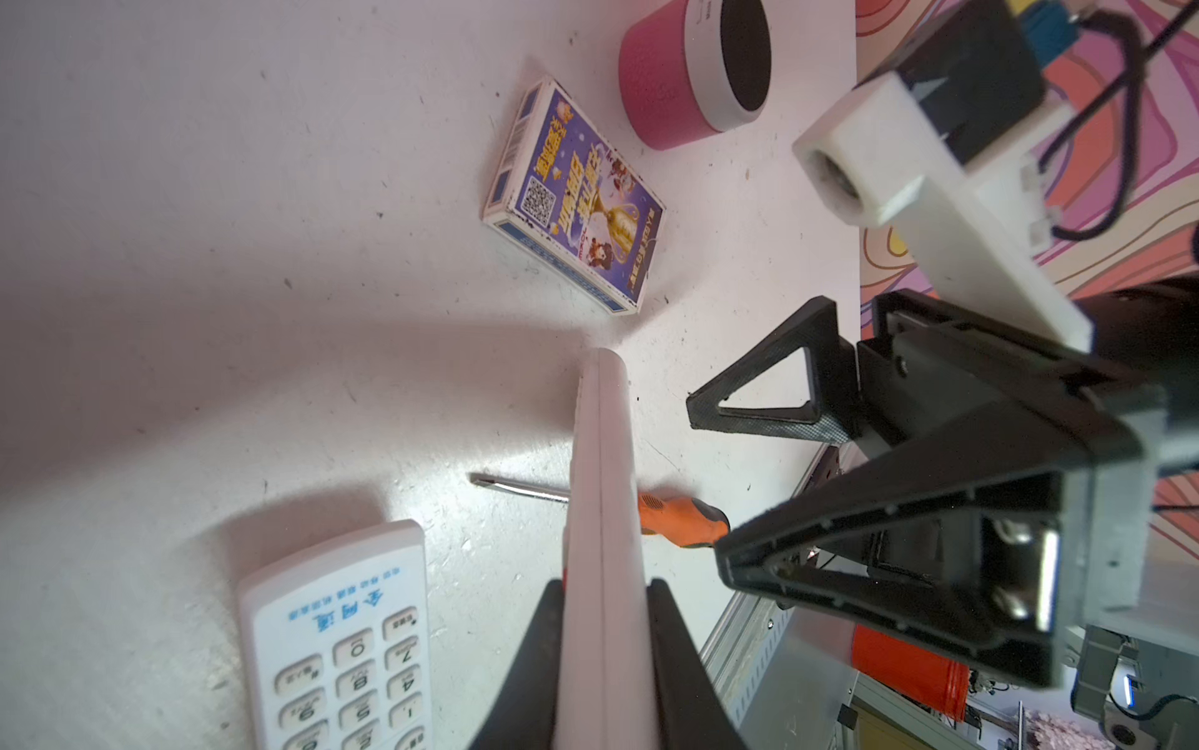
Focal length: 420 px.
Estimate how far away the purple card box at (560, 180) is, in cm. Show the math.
Real span ≈ 8.7 cm
Endpoints: (506, 142), (654, 248)
Apparent span = √((654 - 506)² + (248 - 142)²) = 182 px
Distance = focal length · real span / apparent span = 420 · 8.7 / 182 = 20.1 cm
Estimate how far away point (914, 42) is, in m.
0.10
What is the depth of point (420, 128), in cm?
15.1
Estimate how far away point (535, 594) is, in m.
0.21
